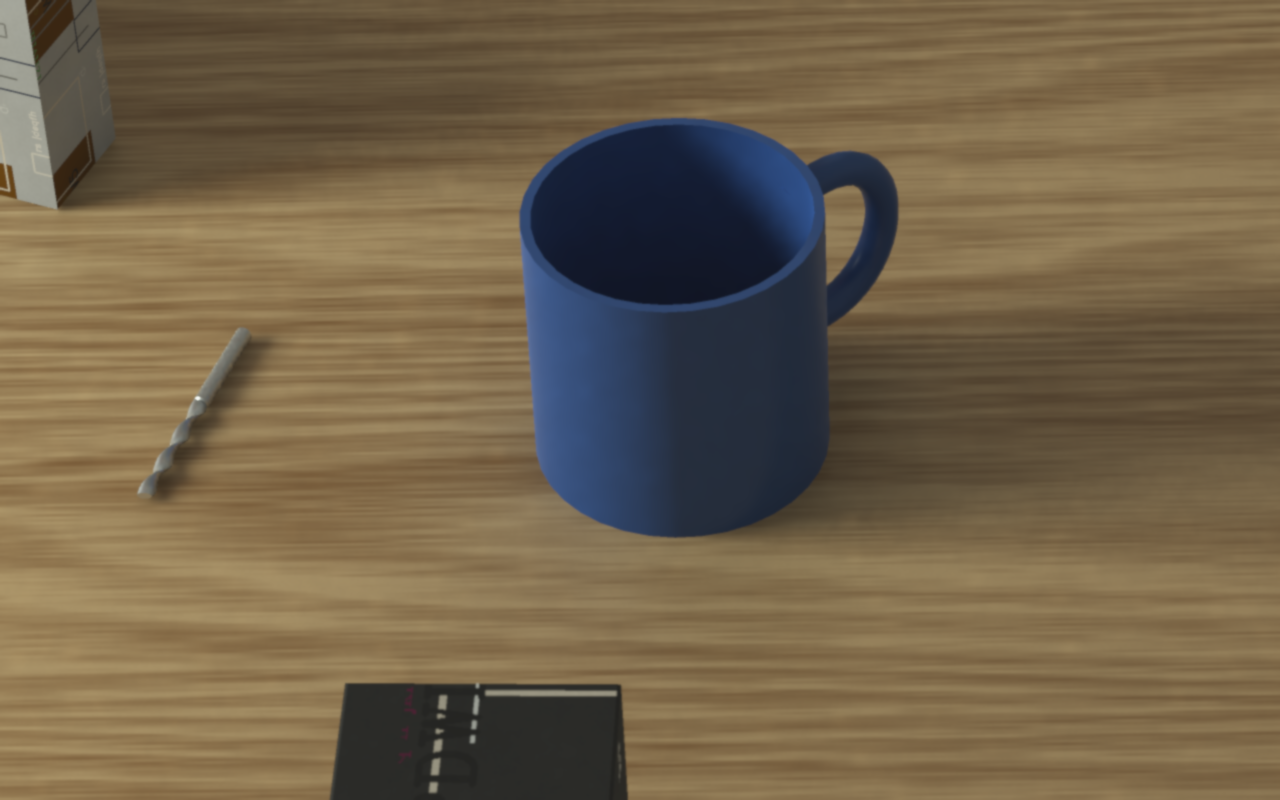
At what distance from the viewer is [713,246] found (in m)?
1.369

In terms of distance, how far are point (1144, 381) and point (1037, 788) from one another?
16.6 cm

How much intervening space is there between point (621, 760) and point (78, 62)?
44.9cm

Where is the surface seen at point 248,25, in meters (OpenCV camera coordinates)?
(-0.125, -0.120, 1.523)

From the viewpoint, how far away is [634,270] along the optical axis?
54.10 inches

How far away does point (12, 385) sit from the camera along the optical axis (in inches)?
54.96

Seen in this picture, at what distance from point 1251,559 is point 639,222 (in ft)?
0.653

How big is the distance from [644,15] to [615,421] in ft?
0.798

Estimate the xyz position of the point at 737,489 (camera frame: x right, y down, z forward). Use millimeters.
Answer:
(27, 25, 1328)

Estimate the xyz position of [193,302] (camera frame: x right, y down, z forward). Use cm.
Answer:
(-13.3, -2.9, 142.1)

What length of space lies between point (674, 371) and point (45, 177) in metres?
0.251

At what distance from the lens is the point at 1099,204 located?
1438 millimetres

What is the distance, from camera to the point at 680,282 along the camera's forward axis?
1380mm

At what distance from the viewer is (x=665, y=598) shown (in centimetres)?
131.8

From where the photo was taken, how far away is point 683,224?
1366mm

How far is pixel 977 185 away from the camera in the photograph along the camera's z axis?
4.748 feet

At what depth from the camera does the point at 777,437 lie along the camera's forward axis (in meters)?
1.324

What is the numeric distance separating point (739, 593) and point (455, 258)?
17.0 centimetres
